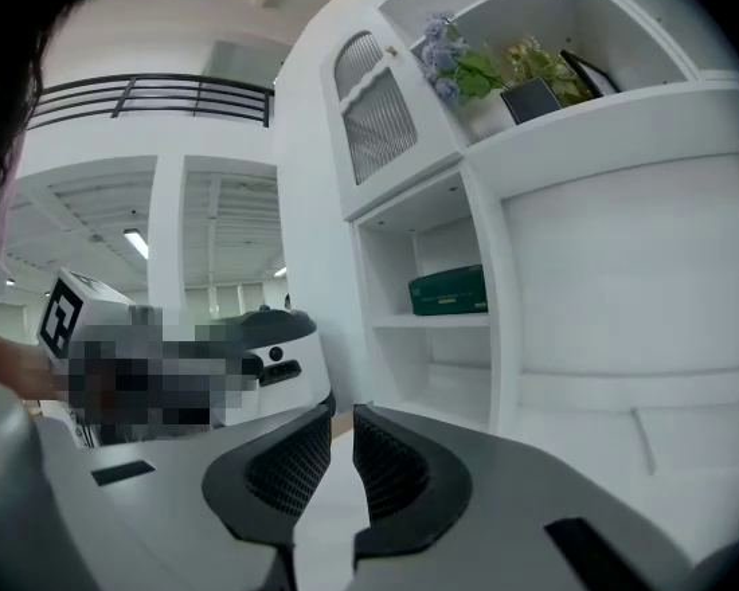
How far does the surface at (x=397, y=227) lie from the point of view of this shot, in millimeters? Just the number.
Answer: 536
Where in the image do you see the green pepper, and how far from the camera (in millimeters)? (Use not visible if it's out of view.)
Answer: not visible
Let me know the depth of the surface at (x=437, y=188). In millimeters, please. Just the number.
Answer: 346
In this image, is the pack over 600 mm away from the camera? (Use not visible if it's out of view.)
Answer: no
